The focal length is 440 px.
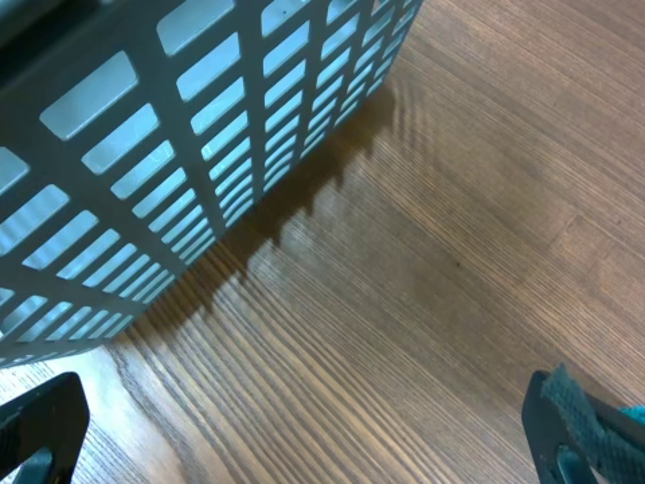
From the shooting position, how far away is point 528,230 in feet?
1.17

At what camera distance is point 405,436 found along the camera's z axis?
30.6 centimetres

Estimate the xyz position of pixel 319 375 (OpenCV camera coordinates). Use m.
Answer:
(-0.003, 0.097, 0.315)

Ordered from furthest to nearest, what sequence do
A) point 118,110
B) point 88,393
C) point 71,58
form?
point 88,393, point 118,110, point 71,58

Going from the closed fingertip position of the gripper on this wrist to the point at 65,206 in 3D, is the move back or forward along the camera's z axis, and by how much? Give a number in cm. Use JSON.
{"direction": "forward", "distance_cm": 3.5}

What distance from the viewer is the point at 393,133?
1.236ft

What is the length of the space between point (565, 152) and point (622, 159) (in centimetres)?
5.0

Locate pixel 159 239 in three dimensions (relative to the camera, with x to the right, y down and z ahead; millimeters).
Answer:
(-79, -1, 208)

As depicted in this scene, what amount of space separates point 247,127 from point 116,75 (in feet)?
0.28

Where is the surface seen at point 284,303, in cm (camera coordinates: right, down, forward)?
(-2.9, 4.6, 32.8)

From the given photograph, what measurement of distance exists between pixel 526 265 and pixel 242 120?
0.866 ft

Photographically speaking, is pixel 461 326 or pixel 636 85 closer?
pixel 461 326

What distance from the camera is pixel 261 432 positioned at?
301 mm

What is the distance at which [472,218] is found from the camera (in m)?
0.36

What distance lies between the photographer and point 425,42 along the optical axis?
16.05 inches

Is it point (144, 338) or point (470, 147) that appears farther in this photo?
point (470, 147)

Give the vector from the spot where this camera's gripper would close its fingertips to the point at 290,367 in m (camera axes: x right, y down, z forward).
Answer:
(-0.019, 0.057, 0.220)

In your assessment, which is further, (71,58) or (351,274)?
(351,274)

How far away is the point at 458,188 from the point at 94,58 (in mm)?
316

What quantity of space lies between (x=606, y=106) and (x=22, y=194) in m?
0.45

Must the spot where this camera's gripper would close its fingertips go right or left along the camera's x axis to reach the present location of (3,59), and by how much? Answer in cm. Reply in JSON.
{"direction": "left", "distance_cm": 4.4}

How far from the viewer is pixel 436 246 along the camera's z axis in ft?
1.15

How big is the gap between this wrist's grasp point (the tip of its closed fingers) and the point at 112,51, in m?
0.09

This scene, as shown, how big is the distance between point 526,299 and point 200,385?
25.3 cm

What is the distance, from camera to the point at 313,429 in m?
0.30

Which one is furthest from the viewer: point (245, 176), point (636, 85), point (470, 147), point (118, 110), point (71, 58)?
point (636, 85)

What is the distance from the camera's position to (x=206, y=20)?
120mm
